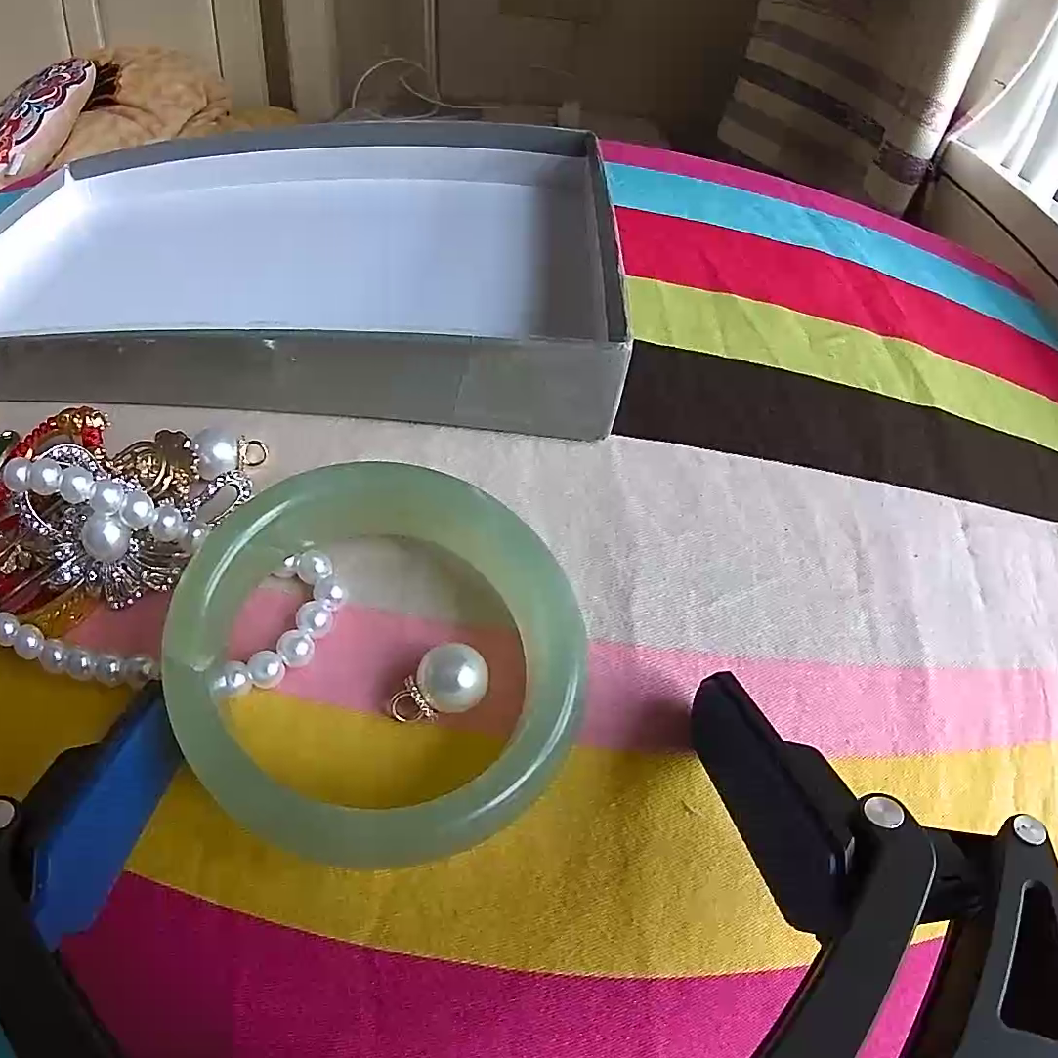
farther item, the shallow grey box vs the pearl earring seen at (449,678):
the shallow grey box
real distance the pearl earring seen at (449,678) to the shallow grey box seen at (379,268):
15.6 centimeters
the pearl earring seen at (449,678) real width:
1.2 centimeters
the striped cloth distance from lens:
14.7 centimeters
